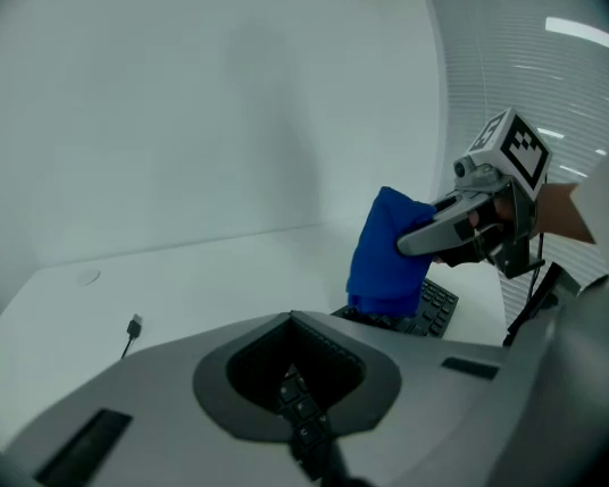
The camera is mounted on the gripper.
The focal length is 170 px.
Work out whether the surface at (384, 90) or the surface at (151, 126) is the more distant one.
surface at (384, 90)
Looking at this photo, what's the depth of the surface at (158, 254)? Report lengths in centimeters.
31.4
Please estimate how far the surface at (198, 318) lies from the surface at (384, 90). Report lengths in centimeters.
101.2
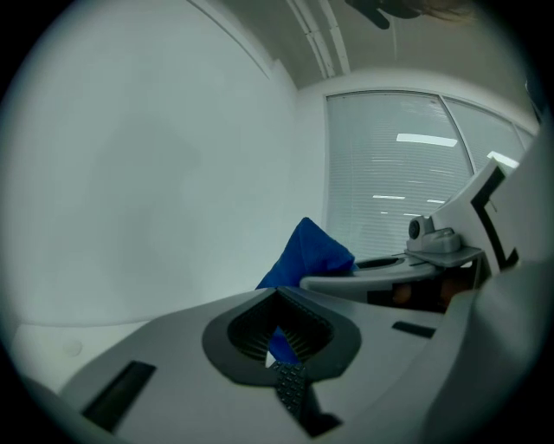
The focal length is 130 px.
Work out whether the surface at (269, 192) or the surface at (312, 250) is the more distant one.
surface at (269, 192)
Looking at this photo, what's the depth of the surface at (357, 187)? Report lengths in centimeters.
74.1
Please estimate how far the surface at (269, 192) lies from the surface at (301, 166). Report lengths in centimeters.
36.4
